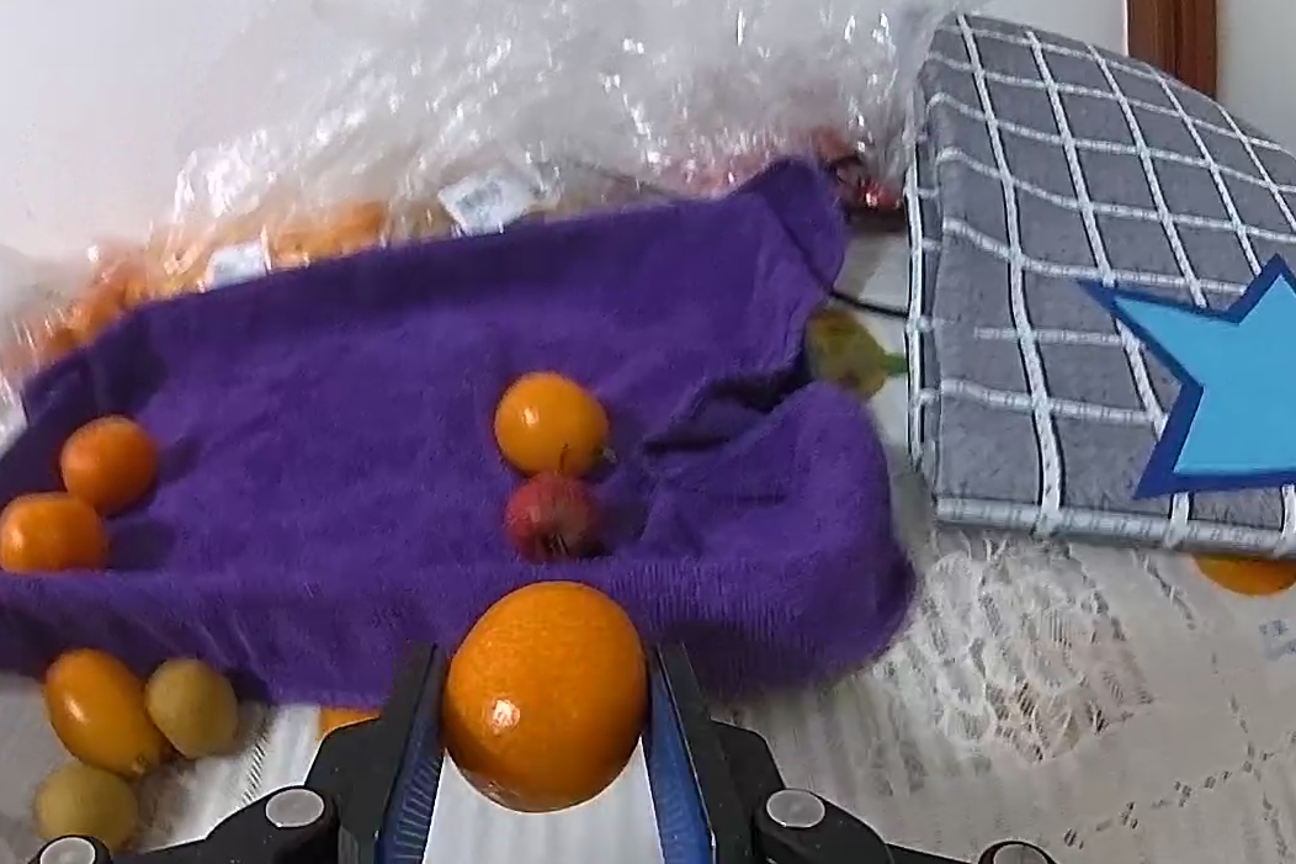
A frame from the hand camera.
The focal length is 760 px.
Question: Suppose one were moved onto the camera's line of sight to the other, both keeping their distances. Which of the small red fruit seen at (553, 514) or the orange fruit seen at (546, 680) would do the blocking?
Answer: the orange fruit

Question: Turn the image a quarter turn anticlockwise: which of the small red fruit seen at (553, 514) or the orange fruit seen at (546, 680) is then nearer the right-hand edge?
Answer: the orange fruit

